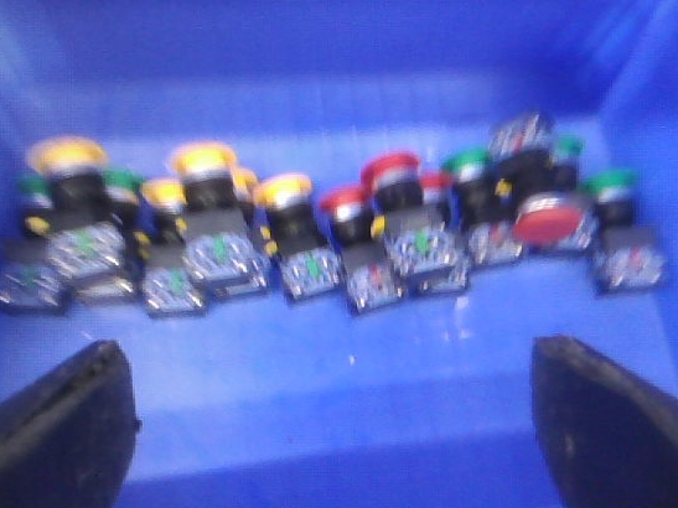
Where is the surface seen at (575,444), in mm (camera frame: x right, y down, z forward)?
(35, 28, 92)

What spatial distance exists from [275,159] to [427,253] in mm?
131

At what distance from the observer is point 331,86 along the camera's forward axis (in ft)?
1.408

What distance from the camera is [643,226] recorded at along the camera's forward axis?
383 millimetres

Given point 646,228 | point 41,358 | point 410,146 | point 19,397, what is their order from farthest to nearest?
point 410,146, point 646,228, point 41,358, point 19,397

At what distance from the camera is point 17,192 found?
0.373 m

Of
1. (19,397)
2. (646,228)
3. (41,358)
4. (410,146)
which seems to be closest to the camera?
(19,397)

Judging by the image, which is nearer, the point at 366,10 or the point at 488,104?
the point at 366,10

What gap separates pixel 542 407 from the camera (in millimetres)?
101

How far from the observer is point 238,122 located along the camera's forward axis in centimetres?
41.2

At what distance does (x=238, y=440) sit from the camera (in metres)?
0.350

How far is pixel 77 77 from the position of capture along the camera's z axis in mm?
393

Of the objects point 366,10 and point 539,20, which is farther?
point 539,20

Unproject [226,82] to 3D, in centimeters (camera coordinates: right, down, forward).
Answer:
(-7.8, -11.9, 41.7)

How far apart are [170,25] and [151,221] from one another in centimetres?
11.7

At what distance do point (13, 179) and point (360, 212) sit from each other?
212 mm

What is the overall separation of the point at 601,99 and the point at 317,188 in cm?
21.3

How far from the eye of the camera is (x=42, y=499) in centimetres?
7.4

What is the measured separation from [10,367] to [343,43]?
0.918ft

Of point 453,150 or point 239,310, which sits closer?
point 239,310

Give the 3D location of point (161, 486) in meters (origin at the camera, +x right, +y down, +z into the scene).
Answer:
(-0.097, 0.128, 0.338)

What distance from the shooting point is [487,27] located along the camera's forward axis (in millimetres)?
399

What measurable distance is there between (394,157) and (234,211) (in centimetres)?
9.8
